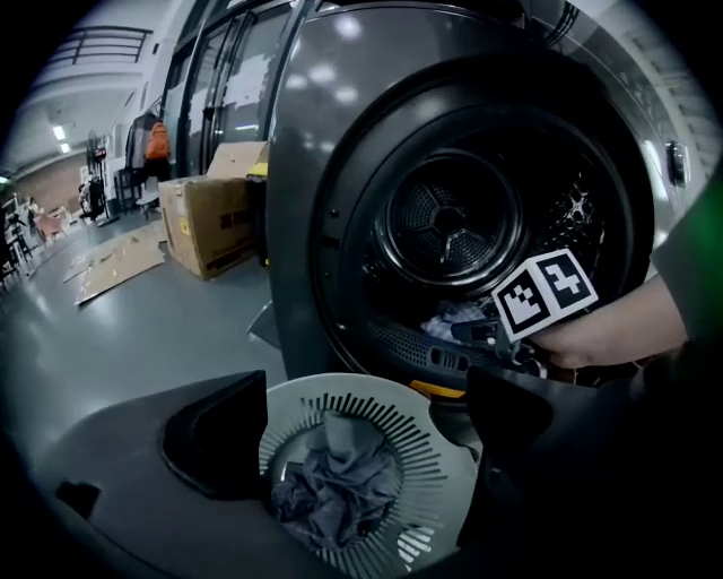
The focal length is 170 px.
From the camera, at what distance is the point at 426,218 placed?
54.7 cm

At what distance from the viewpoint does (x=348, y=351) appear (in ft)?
0.823

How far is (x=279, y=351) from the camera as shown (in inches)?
21.00

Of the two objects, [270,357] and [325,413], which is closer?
[325,413]

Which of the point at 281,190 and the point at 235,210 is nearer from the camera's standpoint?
the point at 281,190

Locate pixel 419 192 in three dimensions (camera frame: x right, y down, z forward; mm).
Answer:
(182, -320, 510)

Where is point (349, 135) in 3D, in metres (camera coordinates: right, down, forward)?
(-0.012, -0.123, 0.109)

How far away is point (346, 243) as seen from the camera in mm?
169

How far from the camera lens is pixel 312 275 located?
0.190 metres

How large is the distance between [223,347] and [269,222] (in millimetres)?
562

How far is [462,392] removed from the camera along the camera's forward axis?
0.807 ft

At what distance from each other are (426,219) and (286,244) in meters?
0.514

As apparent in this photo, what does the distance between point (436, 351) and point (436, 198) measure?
48.8 centimetres

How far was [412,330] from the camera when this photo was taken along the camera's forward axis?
11.00 inches

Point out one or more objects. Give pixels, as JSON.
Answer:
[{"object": "large cardboard box", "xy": [209, 222]}, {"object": "bright lamp", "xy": [59, 134]}]

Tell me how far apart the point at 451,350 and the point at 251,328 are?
643mm

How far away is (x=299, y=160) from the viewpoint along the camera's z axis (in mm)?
128

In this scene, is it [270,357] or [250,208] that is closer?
[270,357]
